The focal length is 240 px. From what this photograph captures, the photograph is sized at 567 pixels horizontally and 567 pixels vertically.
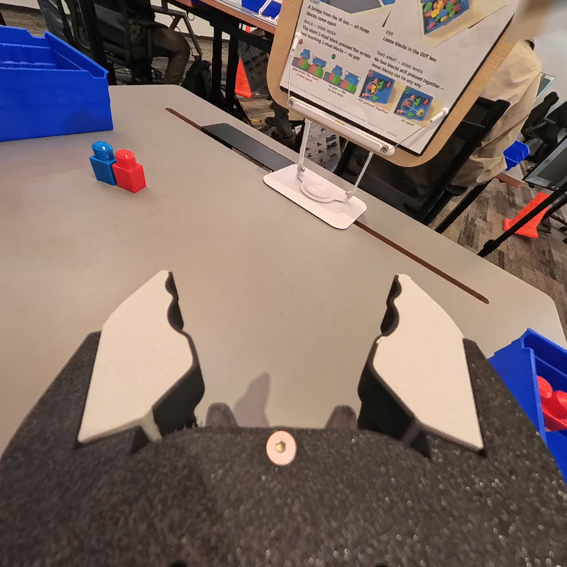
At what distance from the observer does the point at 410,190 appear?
107.0 cm

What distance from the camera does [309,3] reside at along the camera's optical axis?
0.373 meters

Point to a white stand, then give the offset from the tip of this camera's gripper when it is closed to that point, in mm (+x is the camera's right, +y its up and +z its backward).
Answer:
(316,196), offset (75, 189, -400)

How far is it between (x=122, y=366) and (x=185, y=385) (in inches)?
0.81

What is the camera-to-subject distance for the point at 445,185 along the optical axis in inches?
37.10

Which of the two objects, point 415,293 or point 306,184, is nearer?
point 415,293

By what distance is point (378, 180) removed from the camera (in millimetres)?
1106

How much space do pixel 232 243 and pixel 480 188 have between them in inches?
74.94

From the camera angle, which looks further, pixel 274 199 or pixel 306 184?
pixel 306 184

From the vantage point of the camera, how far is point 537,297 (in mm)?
533

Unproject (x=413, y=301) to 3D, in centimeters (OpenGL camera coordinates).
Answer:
(5.4, -0.8, -9.8)

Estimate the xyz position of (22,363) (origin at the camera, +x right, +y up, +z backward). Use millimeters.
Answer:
(-244, -74, -222)

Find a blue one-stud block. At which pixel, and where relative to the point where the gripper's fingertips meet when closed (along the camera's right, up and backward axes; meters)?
[102, 162], offset (-0.285, 0.181, -0.232)

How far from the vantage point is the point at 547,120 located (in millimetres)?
3471

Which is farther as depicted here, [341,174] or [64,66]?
[341,174]

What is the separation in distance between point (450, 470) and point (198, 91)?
3134mm

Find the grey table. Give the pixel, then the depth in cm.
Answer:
(245, 245), 39.7 cm

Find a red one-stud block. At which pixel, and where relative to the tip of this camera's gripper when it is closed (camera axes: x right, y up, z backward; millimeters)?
(128, 174), offset (-247, 164, -237)

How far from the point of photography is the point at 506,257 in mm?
2286

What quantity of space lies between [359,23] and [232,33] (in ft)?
6.851

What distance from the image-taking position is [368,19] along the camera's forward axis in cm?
35.1
